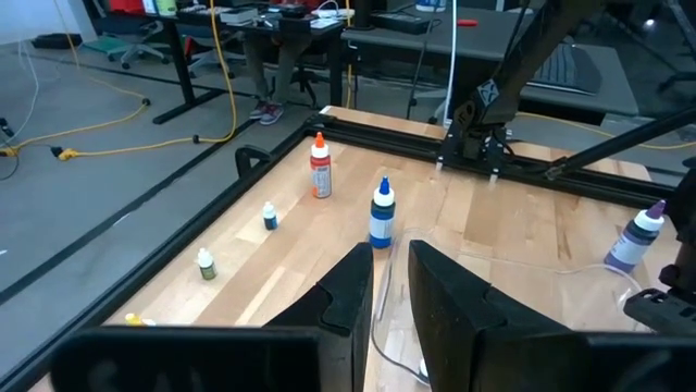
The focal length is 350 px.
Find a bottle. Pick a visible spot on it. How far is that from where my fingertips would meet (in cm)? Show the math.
Where the fingertips would meet: at (384, 261), depth ≈ 11.0 cm
Bottle: at (638, 234), depth ≈ 49.4 cm
Ahead = object depth - fingertip depth = 49.4 - 11.0 = 38.4 cm
Right of the fingertips ≈ 39.7 cm
Down from the fingertips ≈ 3.1 cm
Straight-line distance = sqrt(ahead^2 + right^2 + down^2) = sqrt(38.4^2 + 39.7^2 + 3.1^2) = 55.3 cm
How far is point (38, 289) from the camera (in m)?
1.459
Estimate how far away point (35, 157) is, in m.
2.253
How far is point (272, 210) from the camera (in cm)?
58.1
